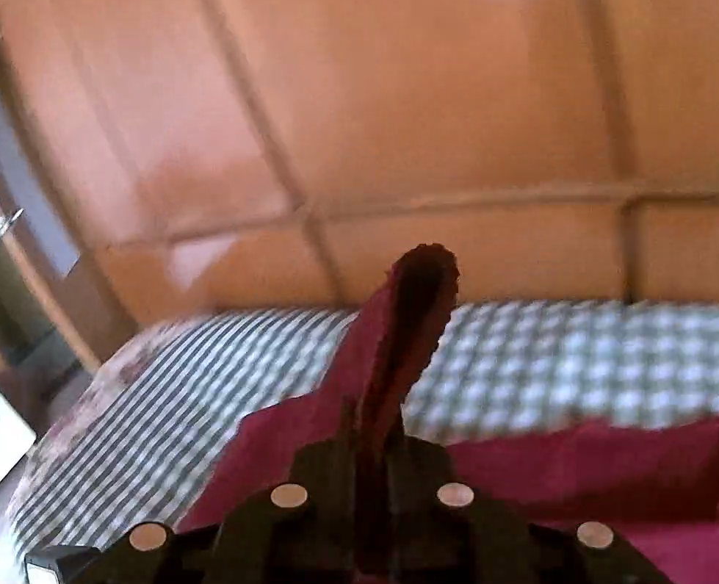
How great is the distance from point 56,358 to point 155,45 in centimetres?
257.6

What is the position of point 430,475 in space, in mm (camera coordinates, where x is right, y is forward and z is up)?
(14, 84, -37)

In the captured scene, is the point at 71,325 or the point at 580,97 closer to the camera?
the point at 580,97

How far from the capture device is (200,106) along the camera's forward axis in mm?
551

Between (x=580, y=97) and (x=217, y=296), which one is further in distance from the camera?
(x=217, y=296)

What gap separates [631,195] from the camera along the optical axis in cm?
34.8

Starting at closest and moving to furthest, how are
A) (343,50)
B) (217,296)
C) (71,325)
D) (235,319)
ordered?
(343,50) → (235,319) → (217,296) → (71,325)

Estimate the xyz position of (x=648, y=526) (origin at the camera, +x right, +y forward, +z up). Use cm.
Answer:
(17.7, 20.6, -14.3)

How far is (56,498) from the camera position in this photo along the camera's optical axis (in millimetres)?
459

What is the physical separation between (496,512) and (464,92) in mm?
389

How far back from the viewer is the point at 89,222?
0.97m

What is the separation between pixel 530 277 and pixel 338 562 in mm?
443

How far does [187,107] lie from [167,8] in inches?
5.90

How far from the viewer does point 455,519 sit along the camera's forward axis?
7.0 centimetres

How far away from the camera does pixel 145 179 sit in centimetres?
72.0

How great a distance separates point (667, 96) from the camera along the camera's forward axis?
0.28 metres

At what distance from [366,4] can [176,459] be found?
1.722 feet

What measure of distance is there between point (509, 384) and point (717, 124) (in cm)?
29.6

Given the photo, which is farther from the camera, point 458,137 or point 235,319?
point 235,319

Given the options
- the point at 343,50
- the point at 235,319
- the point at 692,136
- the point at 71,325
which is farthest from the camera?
the point at 71,325

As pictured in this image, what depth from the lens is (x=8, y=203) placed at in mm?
1291

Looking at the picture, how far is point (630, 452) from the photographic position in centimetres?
26.1

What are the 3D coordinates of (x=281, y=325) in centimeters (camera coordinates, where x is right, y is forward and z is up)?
(-10.7, 60.9, -4.5)
